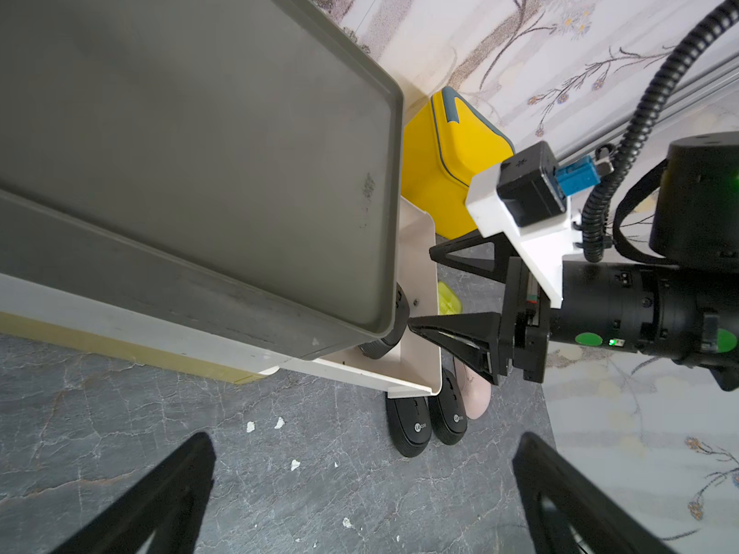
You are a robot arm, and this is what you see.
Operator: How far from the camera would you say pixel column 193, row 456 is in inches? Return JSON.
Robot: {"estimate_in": 3.3}
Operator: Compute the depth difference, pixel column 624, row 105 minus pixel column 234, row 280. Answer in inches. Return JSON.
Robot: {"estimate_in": 23.5}
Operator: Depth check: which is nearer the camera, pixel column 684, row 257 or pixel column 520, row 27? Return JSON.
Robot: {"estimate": "pixel column 684, row 257"}
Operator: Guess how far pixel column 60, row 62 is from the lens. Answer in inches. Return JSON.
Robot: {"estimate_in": 4.1}
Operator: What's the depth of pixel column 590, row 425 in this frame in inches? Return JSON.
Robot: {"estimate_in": 27.6}
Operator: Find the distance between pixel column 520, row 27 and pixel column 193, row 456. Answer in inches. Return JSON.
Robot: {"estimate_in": 28.2}
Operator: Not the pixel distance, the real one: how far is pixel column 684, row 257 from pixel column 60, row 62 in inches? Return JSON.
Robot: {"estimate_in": 11.8}
